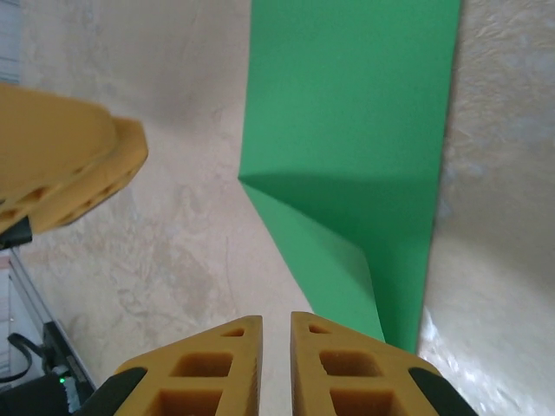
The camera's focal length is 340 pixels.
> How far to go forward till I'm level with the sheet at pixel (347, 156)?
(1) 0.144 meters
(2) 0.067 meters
2
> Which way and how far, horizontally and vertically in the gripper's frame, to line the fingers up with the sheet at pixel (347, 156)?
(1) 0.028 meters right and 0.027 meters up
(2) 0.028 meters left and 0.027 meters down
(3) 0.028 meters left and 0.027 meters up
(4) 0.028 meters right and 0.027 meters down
1
